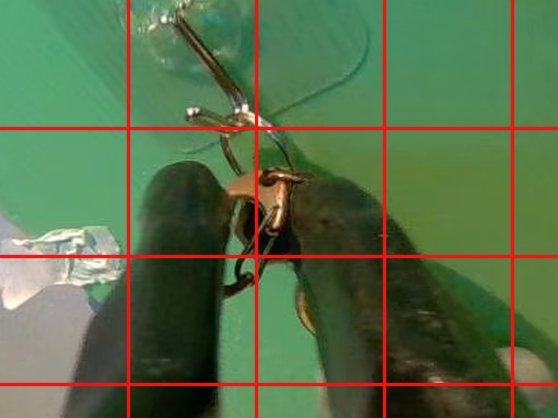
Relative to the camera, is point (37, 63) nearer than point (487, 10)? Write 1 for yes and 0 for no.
0
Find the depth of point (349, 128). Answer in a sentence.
From the viewpoint of this photo, point (349, 128) is 113 mm away.
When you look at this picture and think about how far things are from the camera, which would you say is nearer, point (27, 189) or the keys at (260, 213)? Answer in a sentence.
Of the two, point (27, 189) and the keys at (260, 213), the one nearest the camera is the keys at (260, 213).
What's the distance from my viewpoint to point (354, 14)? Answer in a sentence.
Seen from the camera, point (354, 14) lies at a depth of 98 mm.
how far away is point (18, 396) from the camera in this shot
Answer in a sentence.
The depth at point (18, 396) is 285 mm.
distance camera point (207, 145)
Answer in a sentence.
The estimated depth of point (207, 145) from the camera is 123 mm.
